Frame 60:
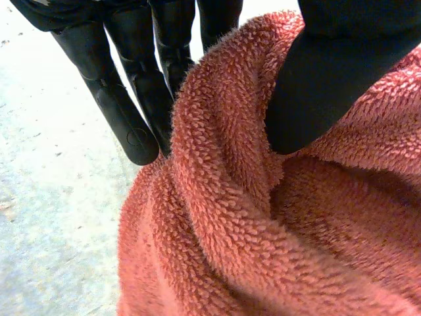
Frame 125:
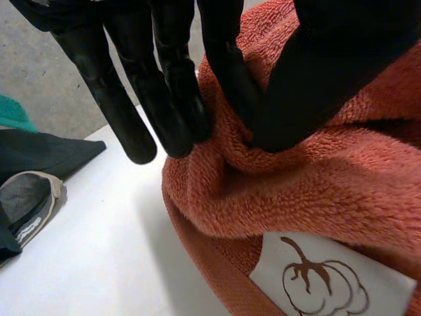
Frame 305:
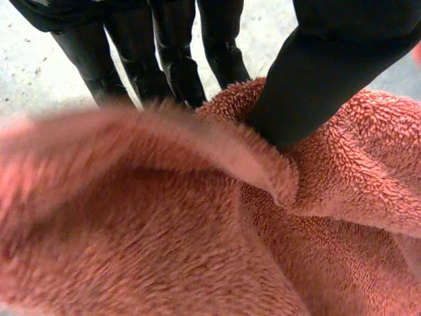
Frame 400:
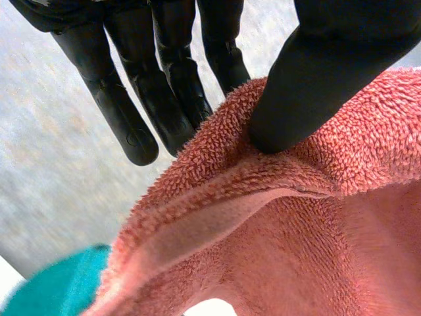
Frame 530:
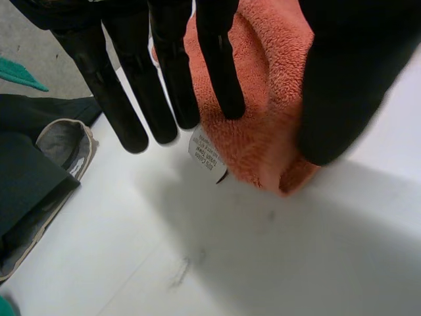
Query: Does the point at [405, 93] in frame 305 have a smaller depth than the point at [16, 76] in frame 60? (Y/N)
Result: N
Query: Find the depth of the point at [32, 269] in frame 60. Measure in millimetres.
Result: 508 millimeters
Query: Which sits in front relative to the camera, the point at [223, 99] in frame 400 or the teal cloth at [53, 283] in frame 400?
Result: The teal cloth at [53, 283] in frame 400
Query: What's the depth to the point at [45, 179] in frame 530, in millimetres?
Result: 249 millimeters
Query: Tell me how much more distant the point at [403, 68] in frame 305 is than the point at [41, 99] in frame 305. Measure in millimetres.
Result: 365 millimeters
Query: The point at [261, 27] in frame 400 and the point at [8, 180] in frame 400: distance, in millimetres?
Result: 790 millimeters
